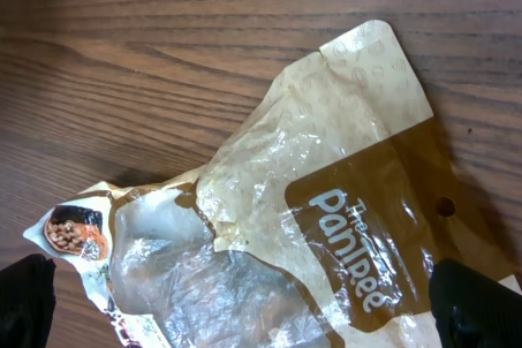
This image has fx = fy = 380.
> Is the arm lined up on the brown snack bag at (275, 254), give or take 3cm? Answer yes or no.
No.
> Report the distance the brown snack bag at (275, 254) lies ahead of the fingertips along the gripper's heading. In centimetres, please. Number only.
5.3
